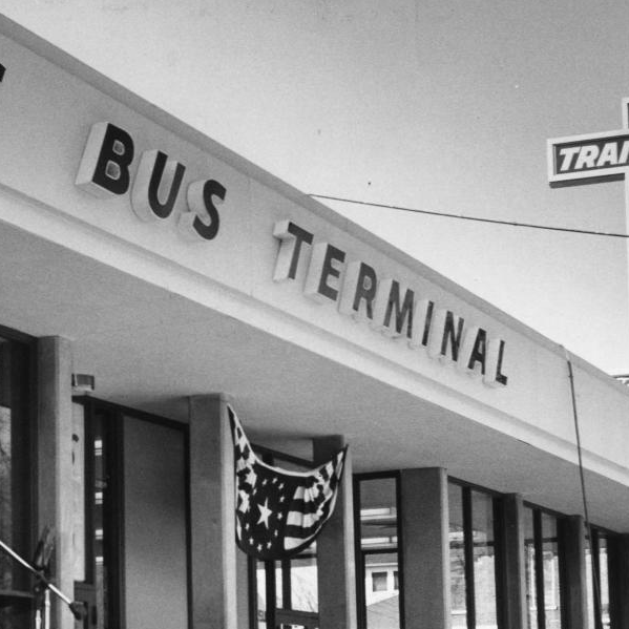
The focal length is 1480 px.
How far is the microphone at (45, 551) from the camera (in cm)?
688.3
